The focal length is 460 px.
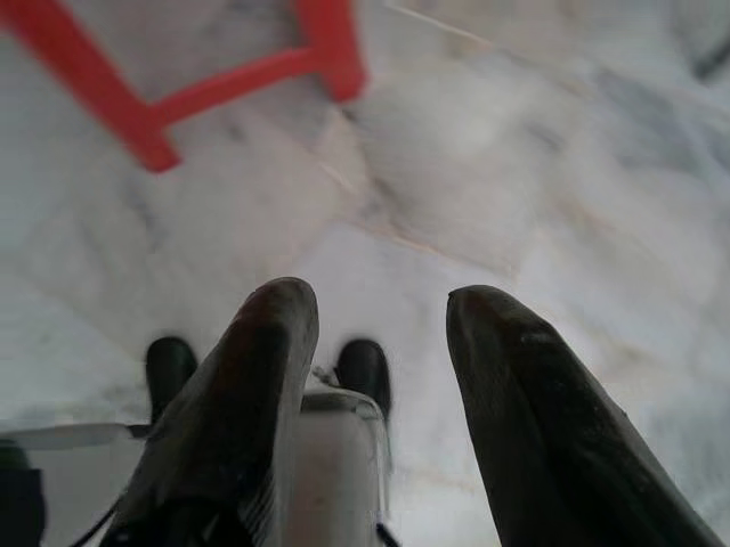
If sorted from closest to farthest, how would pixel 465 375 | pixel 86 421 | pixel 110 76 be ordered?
pixel 465 375
pixel 110 76
pixel 86 421

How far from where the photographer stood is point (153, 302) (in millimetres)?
625

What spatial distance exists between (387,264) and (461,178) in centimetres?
15.9

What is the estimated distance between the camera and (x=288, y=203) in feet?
2.075

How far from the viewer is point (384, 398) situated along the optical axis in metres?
0.613

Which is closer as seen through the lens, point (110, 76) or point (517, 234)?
point (110, 76)

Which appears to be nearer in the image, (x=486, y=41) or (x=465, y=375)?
(x=465, y=375)

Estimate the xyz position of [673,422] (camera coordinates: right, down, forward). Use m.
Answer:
(0.425, 0.209, 0.623)

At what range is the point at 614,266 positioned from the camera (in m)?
0.634

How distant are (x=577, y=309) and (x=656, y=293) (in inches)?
4.51

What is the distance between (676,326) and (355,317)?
44.6 cm

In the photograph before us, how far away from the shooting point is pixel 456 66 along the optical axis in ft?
2.129

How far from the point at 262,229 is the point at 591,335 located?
47.3 cm

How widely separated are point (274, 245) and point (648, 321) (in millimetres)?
526

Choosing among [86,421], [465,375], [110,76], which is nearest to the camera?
[465,375]

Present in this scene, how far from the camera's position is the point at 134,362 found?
0.621 metres

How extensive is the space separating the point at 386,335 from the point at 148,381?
0.321m

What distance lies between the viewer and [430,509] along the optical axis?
607mm

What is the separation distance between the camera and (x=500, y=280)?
0.627 metres

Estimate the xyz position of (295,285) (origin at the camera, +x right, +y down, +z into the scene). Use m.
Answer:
(-0.014, 0.003, 0.094)

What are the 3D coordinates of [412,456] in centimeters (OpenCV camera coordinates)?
(6.6, 25.0, 61.1)

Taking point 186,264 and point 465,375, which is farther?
point 186,264

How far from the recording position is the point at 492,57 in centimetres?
65.3
